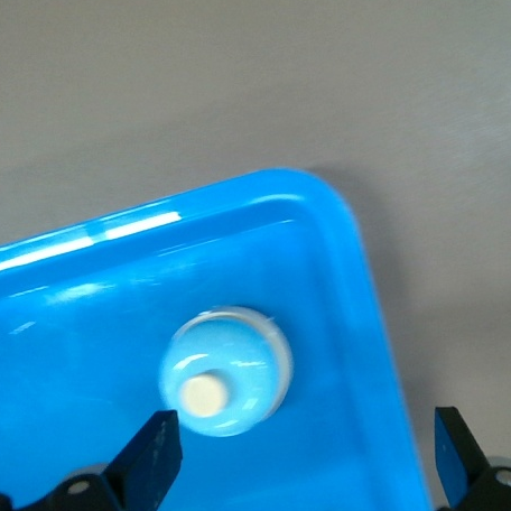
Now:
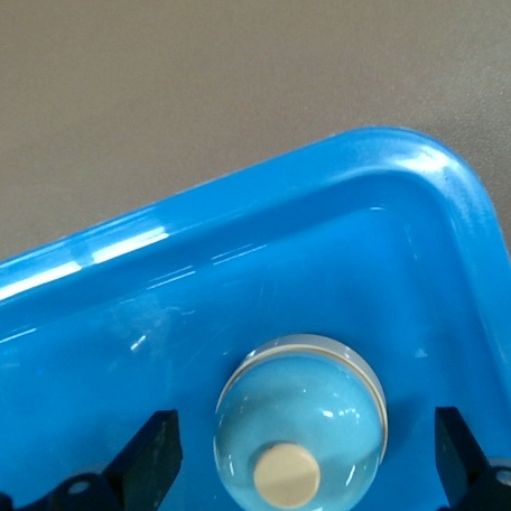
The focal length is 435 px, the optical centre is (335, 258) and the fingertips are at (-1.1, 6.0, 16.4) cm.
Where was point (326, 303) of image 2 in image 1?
[253, 283]
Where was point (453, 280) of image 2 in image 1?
[332, 278]
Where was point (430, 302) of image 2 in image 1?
[323, 292]
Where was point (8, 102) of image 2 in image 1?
[37, 123]
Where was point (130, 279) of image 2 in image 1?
[122, 255]
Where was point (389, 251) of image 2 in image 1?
[296, 252]
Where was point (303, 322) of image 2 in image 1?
[238, 294]
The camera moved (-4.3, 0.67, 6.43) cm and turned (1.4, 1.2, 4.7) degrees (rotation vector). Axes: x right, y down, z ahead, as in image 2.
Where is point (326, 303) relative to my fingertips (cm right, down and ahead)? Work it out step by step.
In image 1: (253, 283)
Lens distortion: small
With the camera's turn undone = (253, 283) rotated by (-1.4, -1.2, -4.7) degrees = (246, 301)
Disparity in x = 246 - 326 = -80 px
Pixels from centre = 246 - 335 = -89 px
Depth = (focal length * move right - pixels from centre * move ahead) / disparity = (435 * (-4.3) - (-89) * 6.43) / (-80) = (-1870.5 - (-572.27)) / (-80) = -1298.23 / (-80) = 16.2 cm
Right of the camera = (x - centre x) * depth / focal length = (326 - 335) * 16.2 / 435 = -0.3 cm
Down from the camera = (y - centre y) * depth / focal length = (303 - 258) * 16.2 / 435 = 1.7 cm
Offset = (right, down, depth) - fingertips = (-0.3, 1.7, 16.2) - (-1.1, 6.0, 16.4) = (0.8, -4.3, -0.2) cm
Would the fingertips close on that exact spot? no
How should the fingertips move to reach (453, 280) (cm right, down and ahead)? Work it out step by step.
In image 1: (332, 278)
Lens distortion: small
With the camera's turn undone = (332, 278) rotated by (-1.4, -1.2, -4.7) degrees = (325, 289)
Disparity in x = 325 - 453 = -128 px
Pixels from centre = 325 - 335 = -10 px
Depth = (focal length * move right - pixels from centre * move ahead) / disparity = (435 * (-4.3) - (-10) * 6.43) / (-128) = (-1870.5 - (-64.3)) / (-128) = -1806.2 / (-128) = 14.1 cm
Right of the camera = (x - centre x) * depth / focal length = (453 - 335) * 14.1 / 435 = 3.8 cm
Down from the camera = (y - centre y) * depth / focal length = (280 - 258) * 14.1 / 435 = 0.7 cm
Offset = (right, down, depth) - fingertips = (3.8, 0.7, 14.1) - (-1.1, 6.0, 16.4) = (4.9, -5.3, -2.3) cm
Would the fingertips close on that exact spot? no
